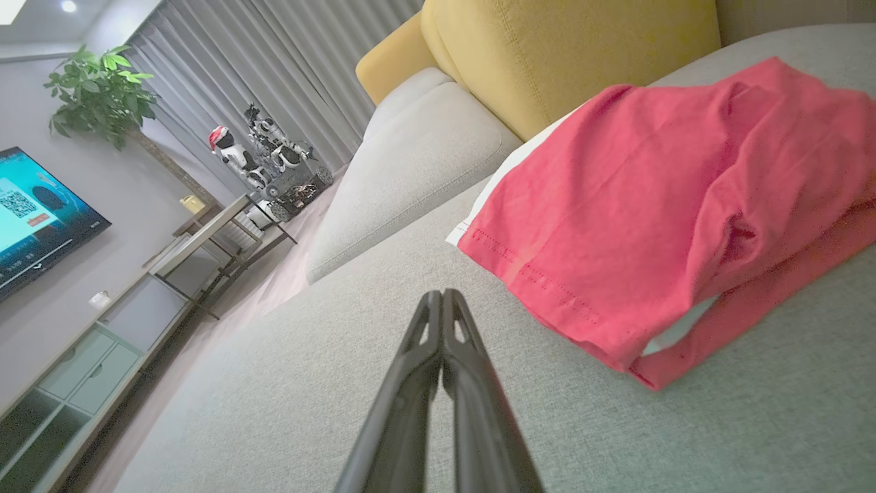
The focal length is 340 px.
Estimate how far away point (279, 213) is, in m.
3.29
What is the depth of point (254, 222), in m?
3.57
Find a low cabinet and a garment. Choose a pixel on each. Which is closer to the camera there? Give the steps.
Low cabinet: pixel (83, 357), depth ≈ 174.1 cm
Garment: pixel (658, 205), depth ≈ 16.7 cm
Comparison: 16.7 < 174.1
Closer to the camera: garment
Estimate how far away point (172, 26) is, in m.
3.01
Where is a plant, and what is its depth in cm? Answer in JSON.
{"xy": [102, 89], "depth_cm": 255.8}
